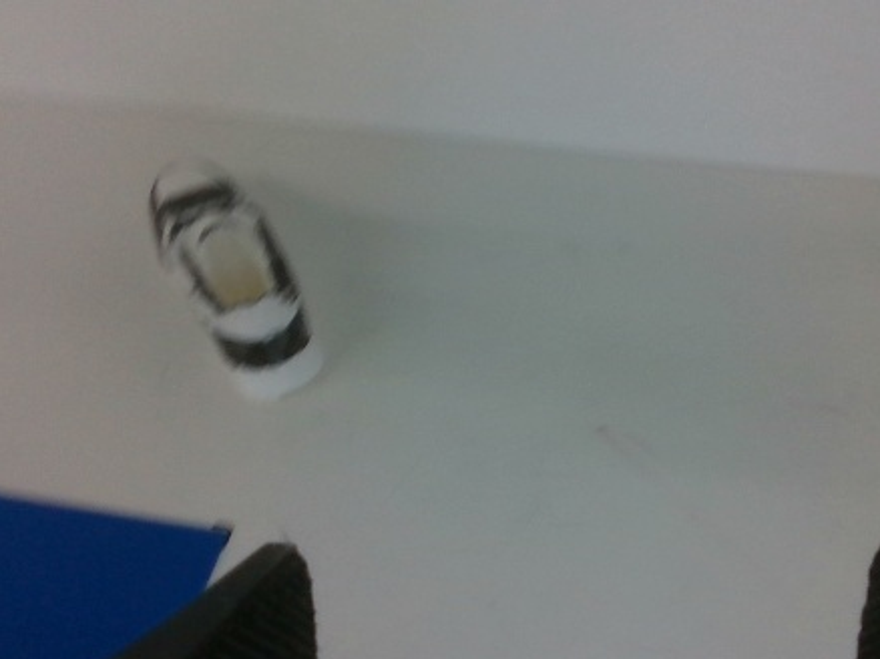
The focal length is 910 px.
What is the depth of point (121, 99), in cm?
60.6
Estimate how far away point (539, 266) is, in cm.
51.8
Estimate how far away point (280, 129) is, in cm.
58.6
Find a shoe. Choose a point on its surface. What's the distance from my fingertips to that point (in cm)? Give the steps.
Where the fingertips would meet: pixel (593, 601), depth ≈ 11.9 cm
Shoe: pixel (224, 260), depth ≈ 41.7 cm
Forward = object depth - fingertip depth = 41.7 - 11.9 = 29.8 cm
Right of the fingertips ≈ -15.3 cm
Down from the fingertips ≈ -7.7 cm
Total distance = √(forward² + right² + down²) = √(29.8² + (-15.3)² + (-7.7)²) = 34.4 cm
